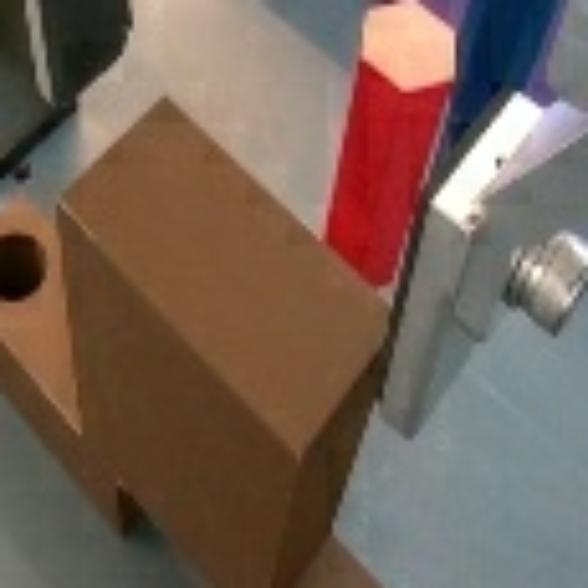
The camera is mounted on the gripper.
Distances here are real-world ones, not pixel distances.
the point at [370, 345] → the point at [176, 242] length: 0.038 m
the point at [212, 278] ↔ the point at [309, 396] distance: 0.024 m
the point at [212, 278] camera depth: 0.145 m
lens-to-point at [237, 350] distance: 0.139 m
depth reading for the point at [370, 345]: 0.143 m
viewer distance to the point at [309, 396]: 0.137 m
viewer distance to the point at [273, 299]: 0.145 m
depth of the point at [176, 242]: 0.147 m
